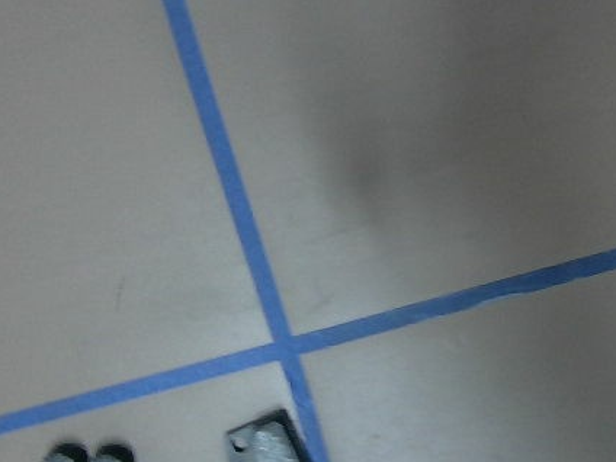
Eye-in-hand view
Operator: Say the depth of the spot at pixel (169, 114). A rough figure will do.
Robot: The camera is 33 centimeters from the spot at pixel (169, 114).
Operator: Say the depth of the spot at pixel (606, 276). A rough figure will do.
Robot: The camera is 31 centimeters from the spot at pixel (606, 276).
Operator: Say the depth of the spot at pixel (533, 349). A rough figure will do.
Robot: The camera is 32 centimeters from the spot at pixel (533, 349).
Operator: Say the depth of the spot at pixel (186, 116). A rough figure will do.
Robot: The camera is 32 centimeters from the spot at pixel (186, 116).
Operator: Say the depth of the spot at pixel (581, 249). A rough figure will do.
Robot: The camera is 31 centimeters from the spot at pixel (581, 249).
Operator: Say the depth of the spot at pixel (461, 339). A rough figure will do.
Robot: The camera is 33 centimeters from the spot at pixel (461, 339).
